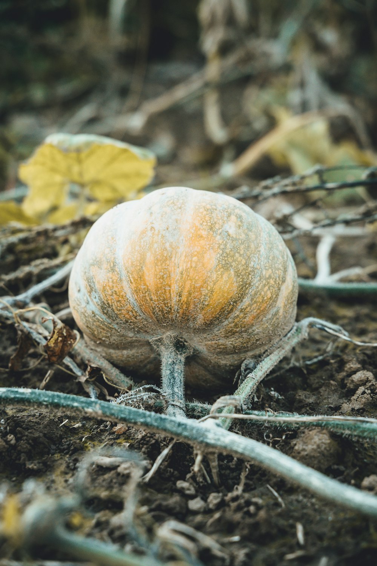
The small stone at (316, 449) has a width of 42 mm.
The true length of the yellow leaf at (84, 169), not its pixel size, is 196 mm.
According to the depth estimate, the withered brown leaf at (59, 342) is 703 mm from the camera.
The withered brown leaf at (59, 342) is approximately 28 mm in width.
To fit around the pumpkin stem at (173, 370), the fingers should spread 24 mm.
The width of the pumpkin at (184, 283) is 229 mm.
